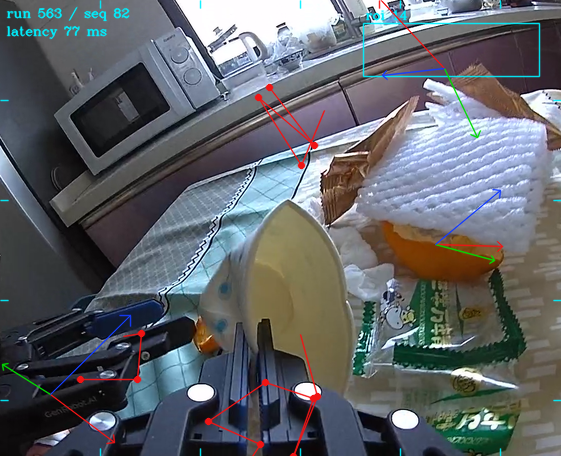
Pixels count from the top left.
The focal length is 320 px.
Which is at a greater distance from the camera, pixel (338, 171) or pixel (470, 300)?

pixel (338, 171)

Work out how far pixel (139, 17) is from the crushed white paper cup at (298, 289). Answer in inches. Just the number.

50.5

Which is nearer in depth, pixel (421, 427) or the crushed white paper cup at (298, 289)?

pixel (421, 427)

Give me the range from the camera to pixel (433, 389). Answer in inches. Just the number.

4.2

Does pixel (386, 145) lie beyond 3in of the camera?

yes

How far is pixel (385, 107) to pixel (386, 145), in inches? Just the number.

23.6

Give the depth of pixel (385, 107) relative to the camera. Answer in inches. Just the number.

27.9

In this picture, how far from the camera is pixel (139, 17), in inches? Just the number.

36.9

